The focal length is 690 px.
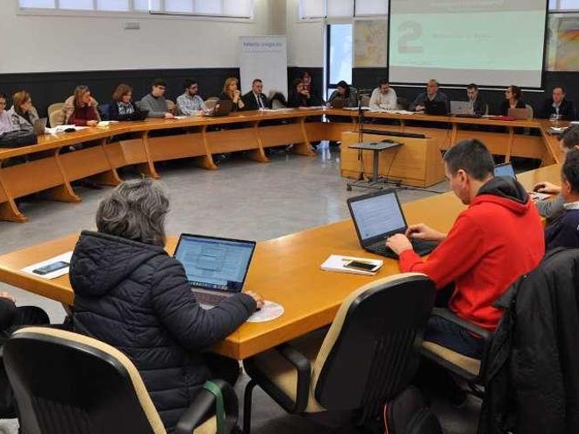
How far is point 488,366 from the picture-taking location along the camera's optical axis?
2.27m

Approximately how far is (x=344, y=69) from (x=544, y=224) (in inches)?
386

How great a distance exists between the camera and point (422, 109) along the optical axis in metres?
9.59

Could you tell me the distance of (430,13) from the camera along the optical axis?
11.0 m

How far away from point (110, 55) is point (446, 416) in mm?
9041

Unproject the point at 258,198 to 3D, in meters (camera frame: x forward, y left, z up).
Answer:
(7.15, 0.32, 0.19)

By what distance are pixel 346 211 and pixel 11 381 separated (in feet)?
16.2

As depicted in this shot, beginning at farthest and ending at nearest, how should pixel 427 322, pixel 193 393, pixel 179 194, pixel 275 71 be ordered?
pixel 275 71, pixel 179 194, pixel 427 322, pixel 193 393

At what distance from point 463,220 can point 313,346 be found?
2.32ft

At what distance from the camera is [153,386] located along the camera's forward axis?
6.28 feet

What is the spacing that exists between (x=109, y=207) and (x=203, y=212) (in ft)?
15.1

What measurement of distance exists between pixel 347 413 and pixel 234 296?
52 centimetres

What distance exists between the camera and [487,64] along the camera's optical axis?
10.6 metres

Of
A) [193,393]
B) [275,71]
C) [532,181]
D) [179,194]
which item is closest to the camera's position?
[193,393]

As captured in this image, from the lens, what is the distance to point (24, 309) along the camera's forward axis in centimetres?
267

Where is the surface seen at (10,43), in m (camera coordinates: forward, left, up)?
(9.25, 3.77, 2.34)

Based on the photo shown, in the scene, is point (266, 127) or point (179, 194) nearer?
point (179, 194)

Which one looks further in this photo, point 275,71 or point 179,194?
point 275,71

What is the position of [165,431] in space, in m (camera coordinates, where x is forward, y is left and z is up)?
(1.73, 0.31, -0.54)

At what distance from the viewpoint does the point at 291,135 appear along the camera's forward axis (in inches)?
394

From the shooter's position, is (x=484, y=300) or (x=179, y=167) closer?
(x=484, y=300)

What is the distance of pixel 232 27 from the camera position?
12.4 metres

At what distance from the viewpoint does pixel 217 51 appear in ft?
39.9
